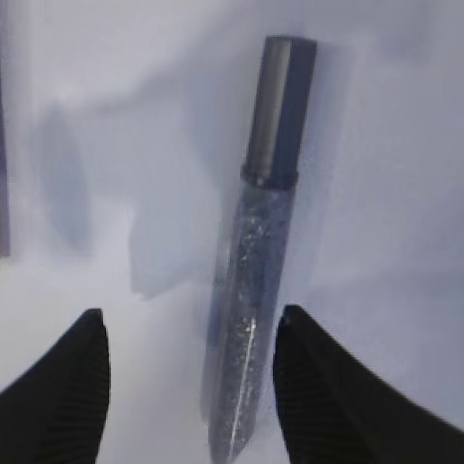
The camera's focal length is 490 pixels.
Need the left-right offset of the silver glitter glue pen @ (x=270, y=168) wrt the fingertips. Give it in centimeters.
Approximately 1.9 centimeters right.
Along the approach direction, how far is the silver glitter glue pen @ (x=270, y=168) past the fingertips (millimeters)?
7 millimeters in the pointing direction.
